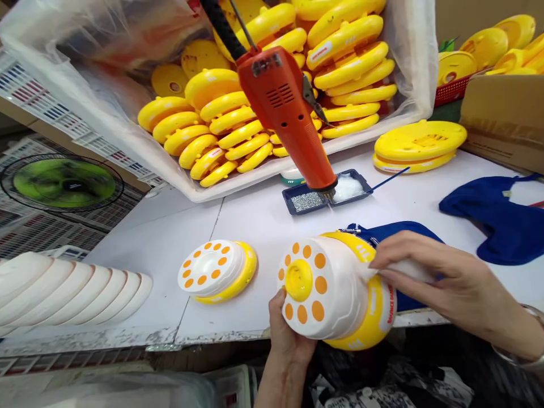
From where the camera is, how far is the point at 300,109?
156 mm

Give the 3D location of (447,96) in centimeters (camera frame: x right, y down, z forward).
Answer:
(61.6, -50.1, 56.6)

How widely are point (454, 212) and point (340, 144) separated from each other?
36.3cm

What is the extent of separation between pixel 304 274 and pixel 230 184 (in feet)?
1.661

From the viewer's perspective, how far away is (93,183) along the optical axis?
1.319 metres

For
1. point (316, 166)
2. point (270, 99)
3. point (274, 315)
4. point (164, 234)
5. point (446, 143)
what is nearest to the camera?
point (270, 99)

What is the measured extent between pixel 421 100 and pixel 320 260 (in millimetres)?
600

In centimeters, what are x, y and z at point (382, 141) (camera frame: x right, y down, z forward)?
(30.0, -22.4, 45.4)

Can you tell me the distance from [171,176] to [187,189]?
7.3cm

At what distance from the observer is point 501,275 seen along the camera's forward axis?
23.0 centimetres

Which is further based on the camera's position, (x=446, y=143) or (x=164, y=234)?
(x=164, y=234)

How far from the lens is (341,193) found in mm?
470

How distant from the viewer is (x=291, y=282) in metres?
0.247

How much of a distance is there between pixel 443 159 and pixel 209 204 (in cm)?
82.8

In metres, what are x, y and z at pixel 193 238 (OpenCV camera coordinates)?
(-0.282, 0.165, 0.680)

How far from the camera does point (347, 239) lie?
0.246m

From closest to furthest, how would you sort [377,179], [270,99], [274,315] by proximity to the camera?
[270,99] < [274,315] < [377,179]

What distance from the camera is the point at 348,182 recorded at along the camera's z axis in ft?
1.575

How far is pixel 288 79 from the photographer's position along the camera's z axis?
140mm

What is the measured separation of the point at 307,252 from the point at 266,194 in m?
0.469

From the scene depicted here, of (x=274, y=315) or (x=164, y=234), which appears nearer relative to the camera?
(x=274, y=315)

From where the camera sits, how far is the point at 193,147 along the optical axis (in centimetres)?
58.2
